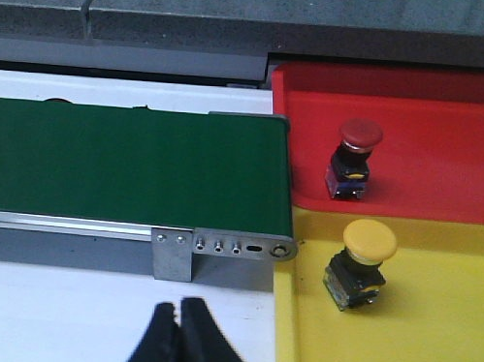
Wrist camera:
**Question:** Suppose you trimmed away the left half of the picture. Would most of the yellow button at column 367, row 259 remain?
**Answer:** yes

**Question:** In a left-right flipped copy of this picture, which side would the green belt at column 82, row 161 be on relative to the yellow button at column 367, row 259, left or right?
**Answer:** right

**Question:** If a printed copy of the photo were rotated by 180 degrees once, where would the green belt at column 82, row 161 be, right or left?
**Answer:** right

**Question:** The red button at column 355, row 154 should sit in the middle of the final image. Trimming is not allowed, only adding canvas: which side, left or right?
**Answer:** right

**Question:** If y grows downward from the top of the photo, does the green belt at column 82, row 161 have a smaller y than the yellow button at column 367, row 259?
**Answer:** yes

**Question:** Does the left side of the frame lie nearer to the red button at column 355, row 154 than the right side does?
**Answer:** no

